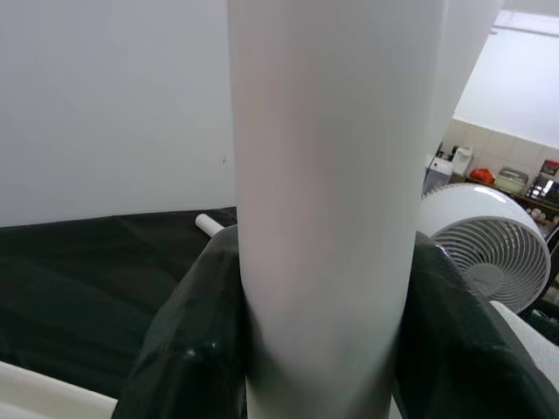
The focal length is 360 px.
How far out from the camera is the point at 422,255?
0.070 meters

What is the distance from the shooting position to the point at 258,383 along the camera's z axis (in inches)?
2.62

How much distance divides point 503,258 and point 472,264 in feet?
0.196

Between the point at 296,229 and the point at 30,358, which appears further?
the point at 30,358

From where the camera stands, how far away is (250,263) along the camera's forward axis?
62 millimetres

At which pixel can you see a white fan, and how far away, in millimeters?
(489, 253), 686 millimeters

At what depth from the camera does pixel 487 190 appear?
27.91 inches

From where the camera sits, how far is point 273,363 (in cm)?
6.3

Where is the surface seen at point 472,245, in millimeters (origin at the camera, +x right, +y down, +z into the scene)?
(360, 69, 677)

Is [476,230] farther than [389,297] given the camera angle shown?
Yes

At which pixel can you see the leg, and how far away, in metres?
[322, 201], 0.055 metres

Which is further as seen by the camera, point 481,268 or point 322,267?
point 481,268

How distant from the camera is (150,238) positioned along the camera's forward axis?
0.539m

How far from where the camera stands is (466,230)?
2.171ft

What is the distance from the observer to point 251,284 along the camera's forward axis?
0.062 metres

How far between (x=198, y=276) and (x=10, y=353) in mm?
332

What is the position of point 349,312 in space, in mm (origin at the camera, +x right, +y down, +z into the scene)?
(11, 17, 58)
